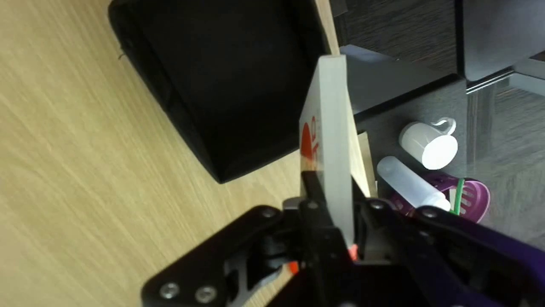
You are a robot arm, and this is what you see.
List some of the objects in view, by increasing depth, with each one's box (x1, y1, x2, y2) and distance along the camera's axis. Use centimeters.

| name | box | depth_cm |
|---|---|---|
| black tray | [109, 0, 329, 182] | 30.6 |
| white mug | [399, 117, 458, 170] | 59.4 |
| white cylindrical bottle | [377, 156, 450, 211] | 59.5 |
| purple plastic basket | [390, 171, 490, 223] | 70.9 |

